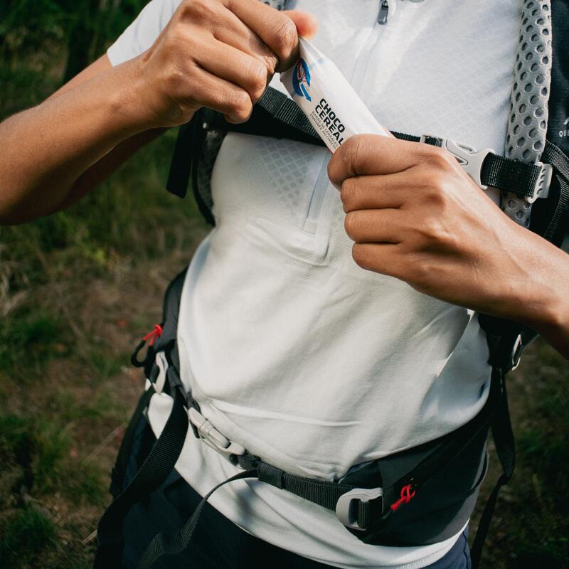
<question>How wide is the energy bar package seen at (x=327, y=99), for grasping purposes in millimetres? Digits only.</question>
<answer>32</answer>
<question>Tell me the width of the black webbing strap seen at (x=300, y=127) in the real world. (Unit: millimetres) Digits only.</question>
<answer>24</answer>
<question>wondering how long the plastic buckle seen at (x=464, y=156) is
(Unit: millimetres) Digits only.</question>
<answer>51</answer>
<question>How far away from the viewer does the energy bar package seen at (x=327, y=99) sit in millimetres? Digits only.</question>
<answer>473</answer>
